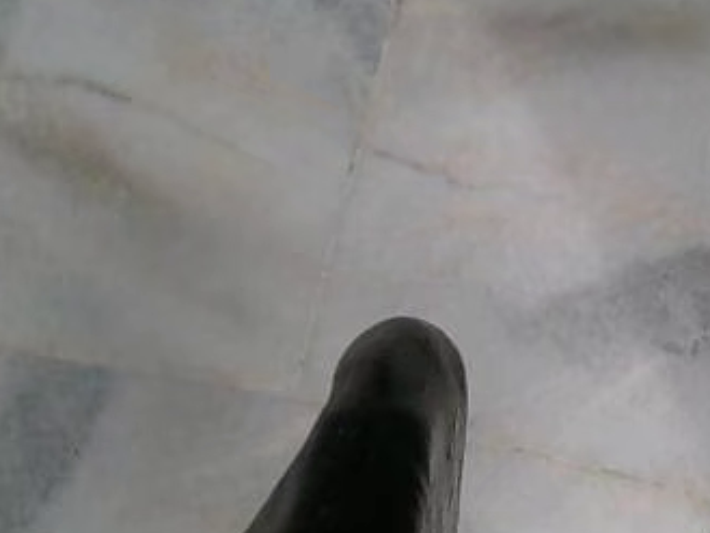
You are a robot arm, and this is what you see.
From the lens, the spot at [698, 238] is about 63.1 cm away.
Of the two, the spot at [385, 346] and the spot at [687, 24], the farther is the spot at [687, 24].
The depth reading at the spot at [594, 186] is 64.4 cm.
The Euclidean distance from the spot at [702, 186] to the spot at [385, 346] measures 60.5 cm.
